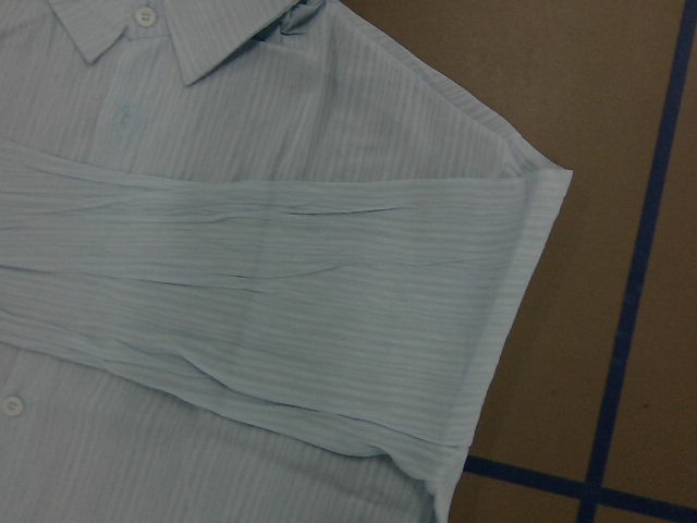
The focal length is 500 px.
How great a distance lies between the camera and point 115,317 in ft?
0.99

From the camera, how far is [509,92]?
0.32 metres

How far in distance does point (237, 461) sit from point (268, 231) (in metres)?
0.14

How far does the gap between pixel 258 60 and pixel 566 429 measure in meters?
0.29

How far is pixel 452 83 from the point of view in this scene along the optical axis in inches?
12.50

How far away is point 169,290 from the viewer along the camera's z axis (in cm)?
30.5

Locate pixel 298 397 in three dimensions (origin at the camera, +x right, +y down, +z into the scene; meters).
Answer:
(-0.030, 0.081, 0.297)

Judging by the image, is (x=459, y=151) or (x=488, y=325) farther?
(x=459, y=151)

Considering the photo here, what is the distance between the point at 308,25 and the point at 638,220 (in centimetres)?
23.8

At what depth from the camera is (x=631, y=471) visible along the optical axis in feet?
0.96

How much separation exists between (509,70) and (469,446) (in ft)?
0.76

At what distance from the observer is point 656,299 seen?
0.30 m

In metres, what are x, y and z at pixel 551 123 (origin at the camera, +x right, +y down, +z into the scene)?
(0.126, -0.085, 0.315)

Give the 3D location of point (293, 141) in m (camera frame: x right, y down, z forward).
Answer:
(-0.035, -0.074, 0.314)

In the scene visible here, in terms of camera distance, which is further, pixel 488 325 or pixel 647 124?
pixel 647 124

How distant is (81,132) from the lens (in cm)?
31.7

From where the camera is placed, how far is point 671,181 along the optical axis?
0.31m

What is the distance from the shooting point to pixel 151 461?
11.71 inches

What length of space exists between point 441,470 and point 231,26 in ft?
0.96

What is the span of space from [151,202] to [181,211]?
0.064 ft
